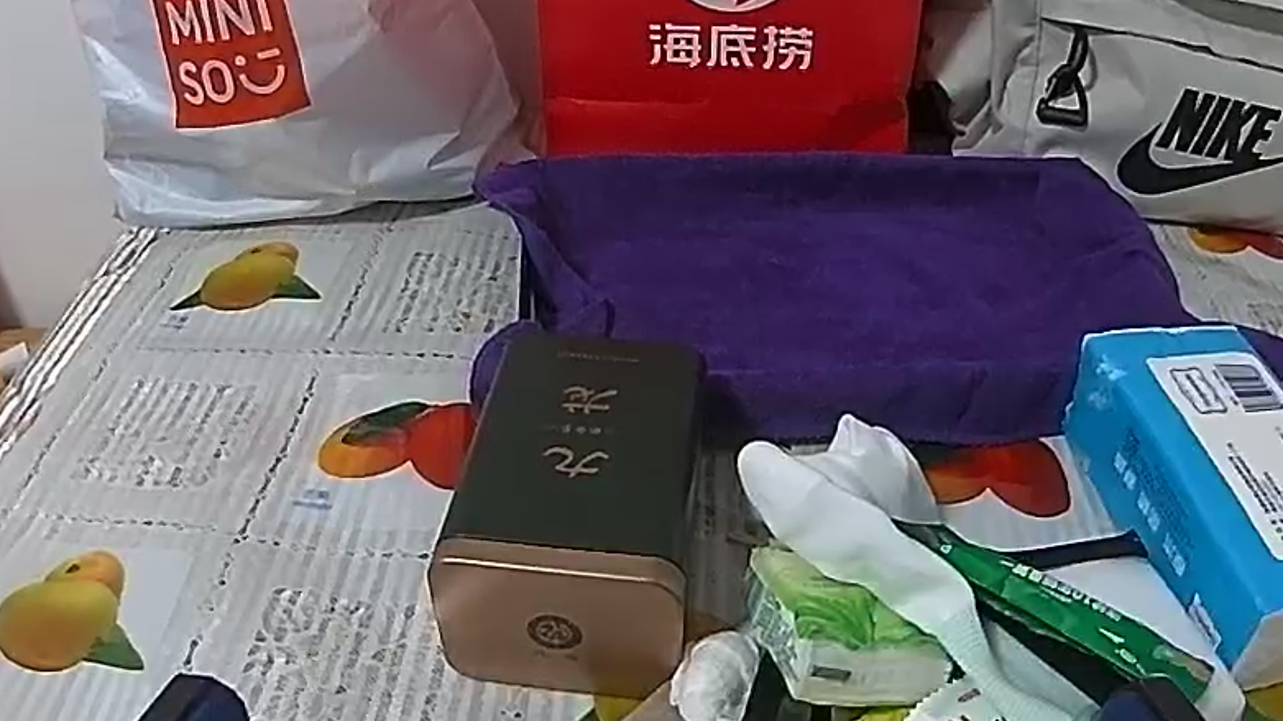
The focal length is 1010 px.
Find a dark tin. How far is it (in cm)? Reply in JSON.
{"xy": [569, 503], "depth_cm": 32.2}
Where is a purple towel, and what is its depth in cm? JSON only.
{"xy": [840, 276], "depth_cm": 53.8}
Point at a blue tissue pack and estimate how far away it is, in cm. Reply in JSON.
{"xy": [1236, 490], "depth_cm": 33.7}
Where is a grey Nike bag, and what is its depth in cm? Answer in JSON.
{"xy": [1168, 76], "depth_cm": 55.8}
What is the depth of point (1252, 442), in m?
0.36
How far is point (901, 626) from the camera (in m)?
0.31
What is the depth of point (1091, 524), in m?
0.41
